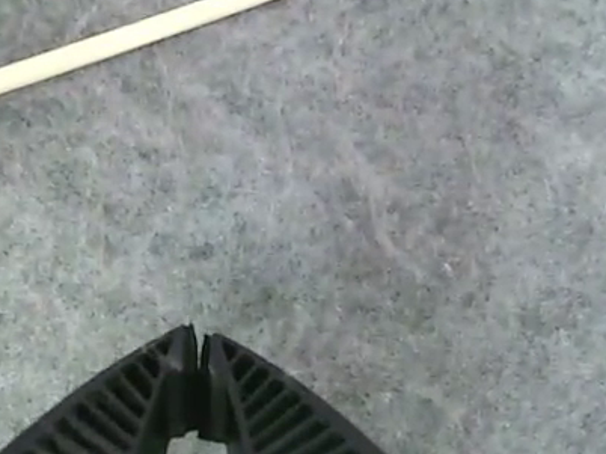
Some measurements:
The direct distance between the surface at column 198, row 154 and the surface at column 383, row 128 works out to 49 millimetres.
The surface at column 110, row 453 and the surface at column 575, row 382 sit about 132 millimetres from each other.
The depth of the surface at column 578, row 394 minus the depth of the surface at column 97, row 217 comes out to 25 millimetres.
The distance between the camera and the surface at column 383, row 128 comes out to 181 millimetres.
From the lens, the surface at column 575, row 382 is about 183 millimetres away.
